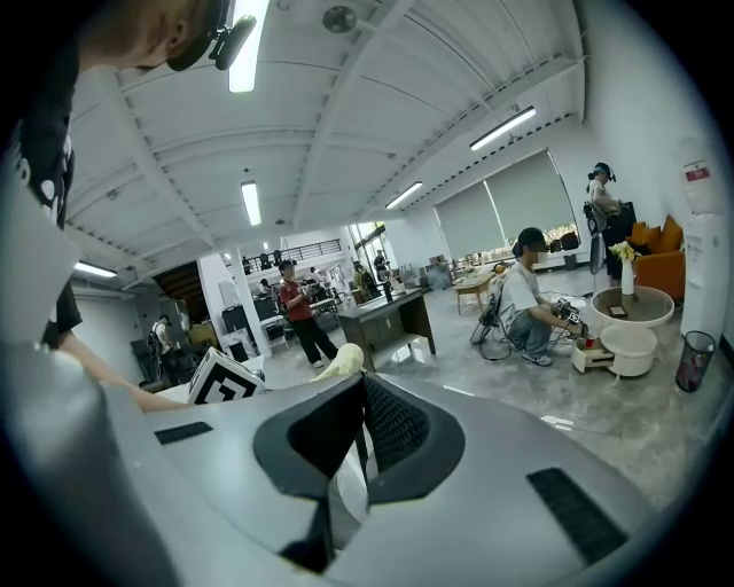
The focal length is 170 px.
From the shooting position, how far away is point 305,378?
6.657ft

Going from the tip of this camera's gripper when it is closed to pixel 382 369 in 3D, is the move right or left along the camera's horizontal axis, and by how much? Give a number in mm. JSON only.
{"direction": "right", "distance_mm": 174}

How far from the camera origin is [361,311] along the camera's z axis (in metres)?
1.505

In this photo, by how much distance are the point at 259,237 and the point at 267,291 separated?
4.573ft

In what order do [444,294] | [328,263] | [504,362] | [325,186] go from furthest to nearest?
1. [328,263]
2. [444,294]
3. [325,186]
4. [504,362]

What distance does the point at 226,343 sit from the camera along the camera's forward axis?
9.235 feet

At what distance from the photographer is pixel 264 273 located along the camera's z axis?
167.54 inches

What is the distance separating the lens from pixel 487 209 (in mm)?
3463

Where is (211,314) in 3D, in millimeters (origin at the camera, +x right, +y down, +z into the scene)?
(-3456, 523, 3068)

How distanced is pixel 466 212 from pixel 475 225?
0.409m

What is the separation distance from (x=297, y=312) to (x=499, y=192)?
4.789 m

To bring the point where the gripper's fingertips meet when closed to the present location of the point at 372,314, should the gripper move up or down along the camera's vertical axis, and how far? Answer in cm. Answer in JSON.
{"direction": "down", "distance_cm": 14.1}

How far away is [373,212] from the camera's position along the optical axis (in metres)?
4.461

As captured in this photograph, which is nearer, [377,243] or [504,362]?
[504,362]

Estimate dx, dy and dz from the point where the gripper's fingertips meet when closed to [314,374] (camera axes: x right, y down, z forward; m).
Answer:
(-0.681, 1.042, 1.992)

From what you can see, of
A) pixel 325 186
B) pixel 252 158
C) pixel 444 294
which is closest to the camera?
pixel 252 158

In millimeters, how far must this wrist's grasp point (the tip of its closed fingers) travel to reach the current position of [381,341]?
1810

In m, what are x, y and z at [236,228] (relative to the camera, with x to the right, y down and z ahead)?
(-2.721, -1.307, 3.003)

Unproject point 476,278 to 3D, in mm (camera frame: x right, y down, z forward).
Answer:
(1704, -206, 2434)

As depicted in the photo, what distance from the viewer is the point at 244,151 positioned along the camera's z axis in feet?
4.667

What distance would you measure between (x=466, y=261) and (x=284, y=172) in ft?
15.355

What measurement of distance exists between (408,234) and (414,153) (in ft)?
8.718

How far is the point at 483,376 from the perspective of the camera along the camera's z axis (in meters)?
1.143

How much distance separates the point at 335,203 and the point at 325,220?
2.068ft

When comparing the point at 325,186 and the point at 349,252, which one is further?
the point at 349,252

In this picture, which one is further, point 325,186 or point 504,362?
point 325,186

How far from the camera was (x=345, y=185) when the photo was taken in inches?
117.40
